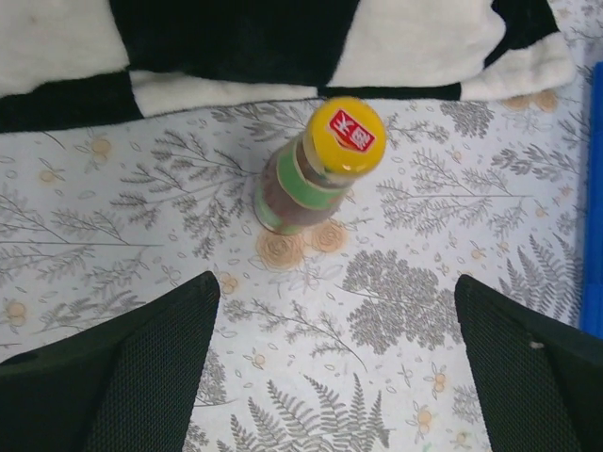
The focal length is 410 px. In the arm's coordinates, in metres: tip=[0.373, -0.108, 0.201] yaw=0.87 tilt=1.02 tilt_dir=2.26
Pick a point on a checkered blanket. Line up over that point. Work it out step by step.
Checkered blanket: at (57, 63)
Where the gripper would land: (274, 280)
Gap right in the image: about -0.139 m
Gap up in the image: about 0.124 m
Image right, in the arm's axes = (cos(yaw), sin(yaw)) = (cos(0.87), sin(0.87)) = (0.645, 0.764)
Image up, in the arm's axes = (-sin(yaw), cos(yaw)) = (-0.764, 0.645)
Move = gap right * image right + gap up * image up = -0.139 * (0.645, 0.764) + 0.124 * (-0.764, 0.645) = (-0.184, -0.026) m
Goal = tip + move = (0.373, -0.108) + (-0.184, -0.026) = (0.189, -0.134) m
Distance to move = sqrt((-0.184)^2 + (-0.026)^2) = 0.186 m
Lined up before the move (within 0.02 m)? 0.186 >= 0.02, so no
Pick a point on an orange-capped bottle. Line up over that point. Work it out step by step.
Orange-capped bottle: at (332, 154)
Where the gripper would land: (274, 280)
Gap right in the image: about -0.002 m
Gap up in the image: about 0.048 m
Image right, in the arm's axes = (cos(yaw), sin(yaw)) = (cos(0.87), sin(0.87)) = (0.645, 0.764)
Image up, in the arm's axes = (-sin(yaw), cos(yaw)) = (-0.764, 0.645)
Move = gap right * image right + gap up * image up = -0.002 * (0.645, 0.764) + 0.048 * (-0.764, 0.645) = (-0.038, 0.029) m
Goal = tip + move = (0.373, -0.108) + (-0.038, 0.029) = (0.335, -0.079) m
Distance to move = sqrt((-0.038)^2 + 0.029^2) = 0.048 m
Lined up before the move (within 0.02 m)? 0.048 >= 0.02, so no
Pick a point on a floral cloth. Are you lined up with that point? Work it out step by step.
Floral cloth: at (93, 214)
Where the gripper would land: (274, 280)
Gap right in the image: about -0.136 m
Gap up in the image: about 0.048 m
Image right, in the arm's axes = (cos(yaw), sin(yaw)) = (cos(0.87), sin(0.87)) = (0.645, 0.764)
Image up, in the arm's axes = (-sin(yaw), cos(yaw)) = (-0.764, 0.645)
Move = gap right * image right + gap up * image up = -0.136 * (0.645, 0.764) + 0.048 * (-0.764, 0.645) = (-0.124, -0.073) m
Goal = tip + move = (0.373, -0.108) + (-0.124, -0.073) = (0.249, -0.181) m
Distance to move = sqrt((-0.124)^2 + (-0.073)^2) = 0.144 m
Lined up (within 0.02 m)? 0.144 >= 0.02, so no
